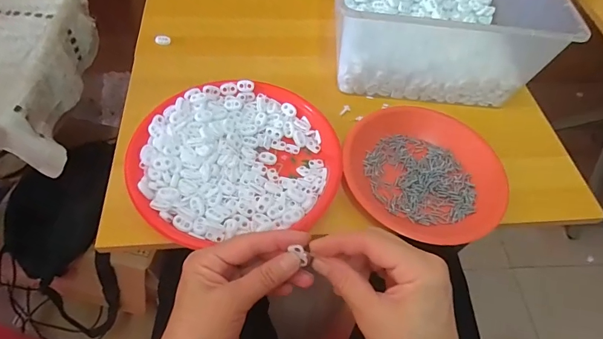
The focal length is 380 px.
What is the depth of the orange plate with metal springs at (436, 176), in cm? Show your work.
Edges: (343, 175), (506, 175)
Actual span ≈ 20.0 cm
Span in the image = 506 - 343 = 163 px
Depth = focal length × actual span / span in the image = 380 × 20.0 / 163 = 46.6 cm
